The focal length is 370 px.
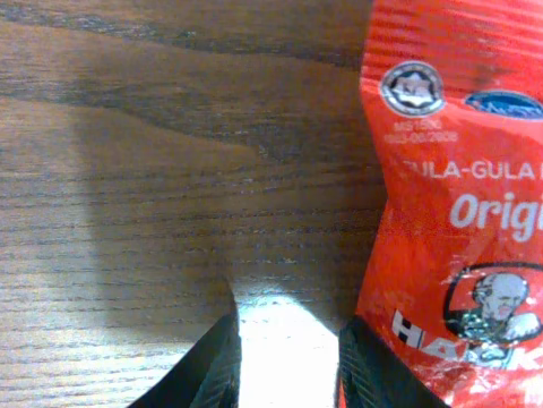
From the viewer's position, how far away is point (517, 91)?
74 millimetres

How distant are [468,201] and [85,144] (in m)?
0.080

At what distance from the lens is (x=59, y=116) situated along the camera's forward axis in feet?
0.266

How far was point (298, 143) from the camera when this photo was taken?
3.36 inches

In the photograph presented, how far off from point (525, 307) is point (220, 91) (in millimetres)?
76

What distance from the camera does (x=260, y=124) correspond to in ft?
0.275

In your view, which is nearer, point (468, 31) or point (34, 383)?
point (468, 31)

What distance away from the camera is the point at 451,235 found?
0.067 m

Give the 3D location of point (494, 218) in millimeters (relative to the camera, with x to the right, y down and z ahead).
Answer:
(41, 3, 65)

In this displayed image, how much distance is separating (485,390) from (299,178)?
0.200 feet

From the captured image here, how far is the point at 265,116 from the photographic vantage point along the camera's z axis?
8.3 cm

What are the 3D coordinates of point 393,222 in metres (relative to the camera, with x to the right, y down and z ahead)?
(0.026, 0.004, 0.076)

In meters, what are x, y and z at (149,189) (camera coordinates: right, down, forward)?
(-0.028, -0.003, 0.086)

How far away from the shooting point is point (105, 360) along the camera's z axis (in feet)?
0.320

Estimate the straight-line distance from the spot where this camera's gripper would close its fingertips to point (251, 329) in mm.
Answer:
9

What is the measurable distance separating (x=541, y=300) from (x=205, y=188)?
7.3cm

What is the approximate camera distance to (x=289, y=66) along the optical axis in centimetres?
8.1

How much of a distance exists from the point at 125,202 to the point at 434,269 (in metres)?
0.069

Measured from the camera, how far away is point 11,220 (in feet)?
0.284

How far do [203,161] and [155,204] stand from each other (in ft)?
0.050

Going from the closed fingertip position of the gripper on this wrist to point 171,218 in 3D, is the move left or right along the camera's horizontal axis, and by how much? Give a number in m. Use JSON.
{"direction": "left", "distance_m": 0.027}

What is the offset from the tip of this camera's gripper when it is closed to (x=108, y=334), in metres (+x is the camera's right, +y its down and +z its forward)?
(-0.045, 0.000, 0.000)

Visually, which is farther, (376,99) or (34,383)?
(34,383)
